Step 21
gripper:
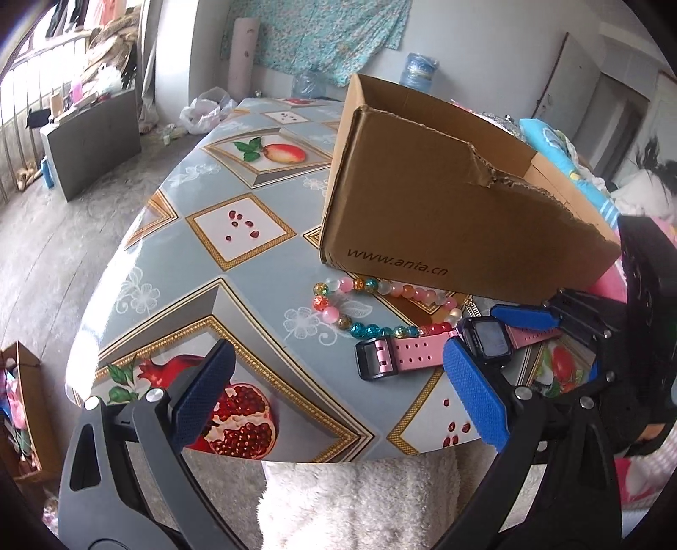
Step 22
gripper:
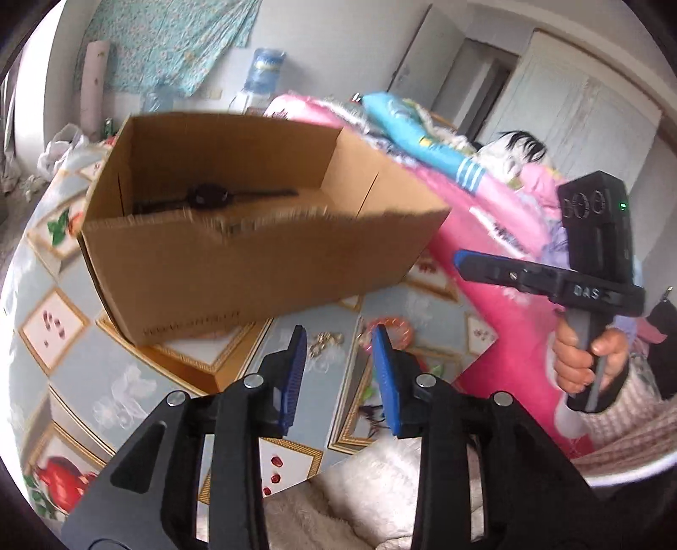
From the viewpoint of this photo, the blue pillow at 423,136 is 73cm away.
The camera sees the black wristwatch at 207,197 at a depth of 28cm.
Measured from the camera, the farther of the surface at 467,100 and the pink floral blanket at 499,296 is the surface at 467,100.
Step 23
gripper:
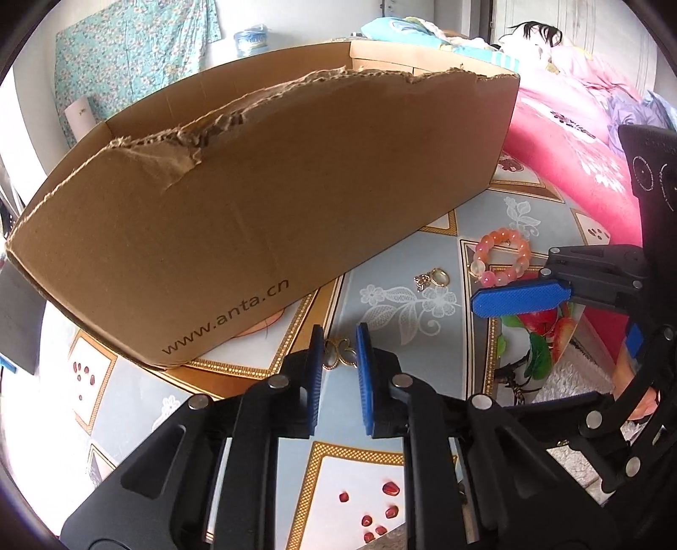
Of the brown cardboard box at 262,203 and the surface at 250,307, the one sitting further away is the surface at 250,307.
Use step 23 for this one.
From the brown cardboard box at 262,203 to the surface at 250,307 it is 6cm.
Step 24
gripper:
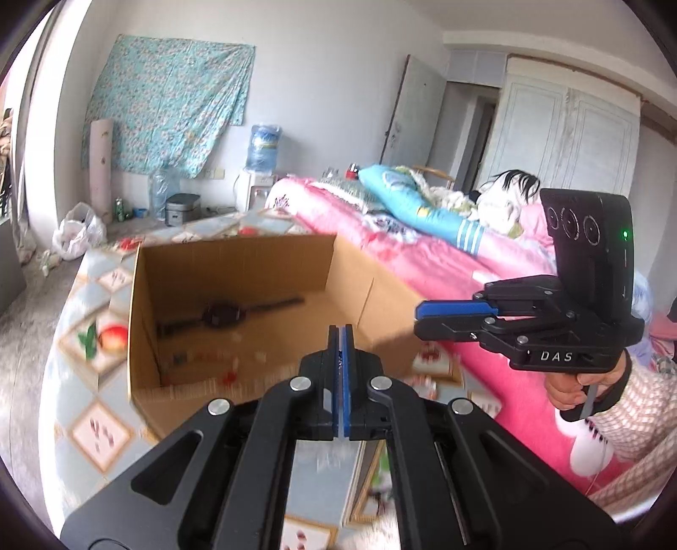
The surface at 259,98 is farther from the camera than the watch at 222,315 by 139cm.
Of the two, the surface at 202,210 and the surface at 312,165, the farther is the surface at 312,165.
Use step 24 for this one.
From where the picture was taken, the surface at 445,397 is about 29cm away.
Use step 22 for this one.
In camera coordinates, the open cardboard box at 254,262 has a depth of 15cm.
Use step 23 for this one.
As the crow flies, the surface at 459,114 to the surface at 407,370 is 14cm.
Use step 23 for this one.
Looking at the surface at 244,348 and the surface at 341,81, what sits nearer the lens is the surface at 341,81.
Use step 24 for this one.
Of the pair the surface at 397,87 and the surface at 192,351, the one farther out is the surface at 397,87.
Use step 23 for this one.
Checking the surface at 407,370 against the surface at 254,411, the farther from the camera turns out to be the surface at 407,370.
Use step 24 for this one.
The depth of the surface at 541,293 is 12cm.
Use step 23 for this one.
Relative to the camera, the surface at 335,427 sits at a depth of 10cm.
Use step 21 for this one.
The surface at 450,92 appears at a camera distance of 171cm.
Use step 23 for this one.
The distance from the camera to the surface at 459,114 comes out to 11cm.
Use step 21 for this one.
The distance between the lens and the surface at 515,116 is 178cm.
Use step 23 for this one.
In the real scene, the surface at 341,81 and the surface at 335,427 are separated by 14cm, point to point.
